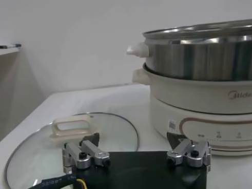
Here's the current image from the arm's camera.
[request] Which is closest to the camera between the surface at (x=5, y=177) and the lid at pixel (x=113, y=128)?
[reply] the surface at (x=5, y=177)
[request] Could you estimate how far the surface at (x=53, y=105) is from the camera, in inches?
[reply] 24.3 inches or so.
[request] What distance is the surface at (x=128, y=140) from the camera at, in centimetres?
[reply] It's 37.7 centimetres away.
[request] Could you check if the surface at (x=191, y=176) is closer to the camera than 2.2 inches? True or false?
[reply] false
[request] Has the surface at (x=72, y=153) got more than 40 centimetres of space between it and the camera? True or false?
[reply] false
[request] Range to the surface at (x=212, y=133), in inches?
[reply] Around 11.1 inches.
